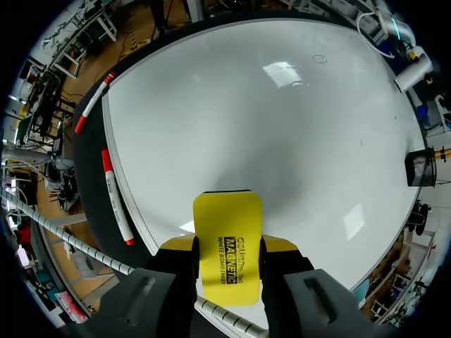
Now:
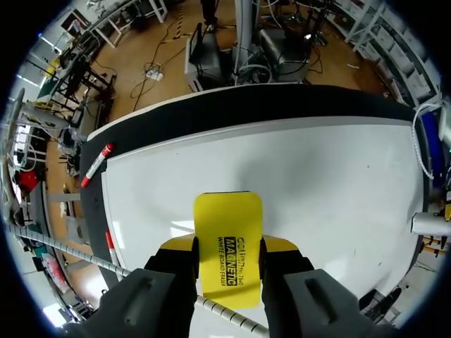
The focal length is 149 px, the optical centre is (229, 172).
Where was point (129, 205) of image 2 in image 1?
[137, 94]
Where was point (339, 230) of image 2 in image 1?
[335, 68]
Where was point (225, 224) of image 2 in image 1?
moved
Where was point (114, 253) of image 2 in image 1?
[112, 175]
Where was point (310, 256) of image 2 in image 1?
[329, 85]
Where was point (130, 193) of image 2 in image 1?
[139, 85]
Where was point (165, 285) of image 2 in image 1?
on the gripper
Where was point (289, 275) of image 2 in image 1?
on the gripper
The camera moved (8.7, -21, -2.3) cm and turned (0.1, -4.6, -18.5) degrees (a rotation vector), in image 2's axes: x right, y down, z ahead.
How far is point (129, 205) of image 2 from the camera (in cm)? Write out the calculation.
In image 1: (137, 94)
Lens distortion: too large to triangulate
Estimated depth ≈ 20.5 cm
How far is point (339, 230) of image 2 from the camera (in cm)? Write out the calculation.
In image 1: (335, 68)
Lens distortion: too large to triangulate
Estimated depth ≈ 17.5 cm
